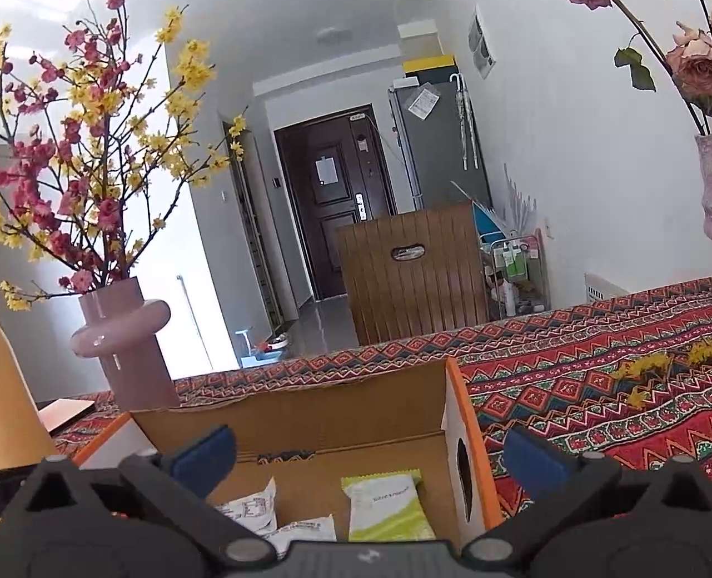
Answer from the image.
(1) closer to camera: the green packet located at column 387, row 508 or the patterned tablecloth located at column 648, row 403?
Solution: The green packet
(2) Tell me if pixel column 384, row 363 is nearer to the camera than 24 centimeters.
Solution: No
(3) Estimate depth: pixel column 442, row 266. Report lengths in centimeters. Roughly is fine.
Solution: 110 centimeters
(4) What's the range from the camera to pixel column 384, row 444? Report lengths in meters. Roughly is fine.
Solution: 0.34 meters
